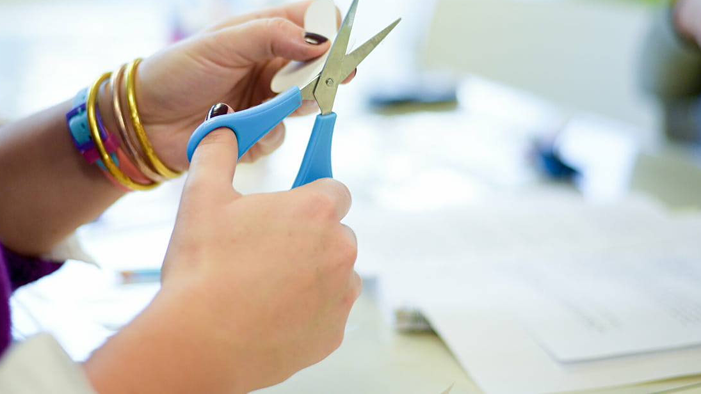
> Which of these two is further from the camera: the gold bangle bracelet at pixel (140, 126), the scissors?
the gold bangle bracelet
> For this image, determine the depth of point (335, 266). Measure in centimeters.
39.0 centimeters
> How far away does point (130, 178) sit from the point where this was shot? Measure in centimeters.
52.2 centimeters
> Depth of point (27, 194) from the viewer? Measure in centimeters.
51.5 centimeters
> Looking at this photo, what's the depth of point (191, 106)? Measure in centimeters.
51.9 centimeters
